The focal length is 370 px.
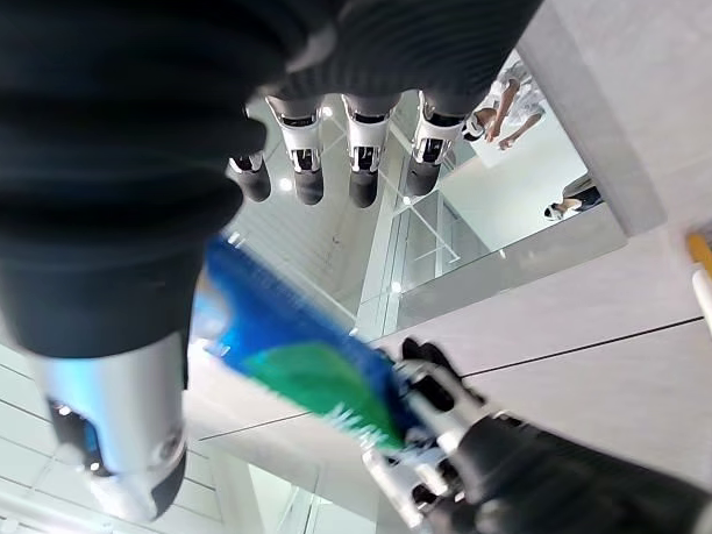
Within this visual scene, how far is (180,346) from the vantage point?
94 millimetres

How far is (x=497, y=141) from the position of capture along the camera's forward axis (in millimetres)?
481

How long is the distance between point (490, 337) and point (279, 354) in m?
0.64

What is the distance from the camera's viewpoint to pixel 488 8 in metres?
0.09

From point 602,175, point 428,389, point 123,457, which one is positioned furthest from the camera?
point 602,175

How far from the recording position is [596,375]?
29.23 inches

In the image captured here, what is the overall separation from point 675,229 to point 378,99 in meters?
0.55

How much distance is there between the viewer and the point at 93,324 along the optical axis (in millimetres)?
65

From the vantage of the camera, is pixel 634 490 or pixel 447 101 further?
pixel 634 490

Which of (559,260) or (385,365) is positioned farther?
(559,260)

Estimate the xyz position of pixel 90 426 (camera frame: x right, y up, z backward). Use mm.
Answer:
(-68, -41, -88)

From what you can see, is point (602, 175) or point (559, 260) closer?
point (602, 175)

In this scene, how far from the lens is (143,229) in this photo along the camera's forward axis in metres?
0.06

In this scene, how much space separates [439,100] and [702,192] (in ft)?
1.66

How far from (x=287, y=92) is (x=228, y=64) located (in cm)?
3.7

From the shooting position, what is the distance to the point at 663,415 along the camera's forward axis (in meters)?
0.78

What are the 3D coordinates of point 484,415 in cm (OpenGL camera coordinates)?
(9.1, -10.6, -26.2)

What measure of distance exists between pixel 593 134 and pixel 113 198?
519 millimetres

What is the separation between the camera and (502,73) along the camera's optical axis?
1.406ft

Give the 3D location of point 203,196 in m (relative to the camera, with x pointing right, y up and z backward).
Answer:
(-0.028, 0.013, -0.066)

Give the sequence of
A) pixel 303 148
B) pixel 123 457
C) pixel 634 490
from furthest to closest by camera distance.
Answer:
pixel 634 490 > pixel 303 148 > pixel 123 457

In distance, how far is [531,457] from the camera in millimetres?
229

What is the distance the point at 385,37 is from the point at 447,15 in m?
0.01
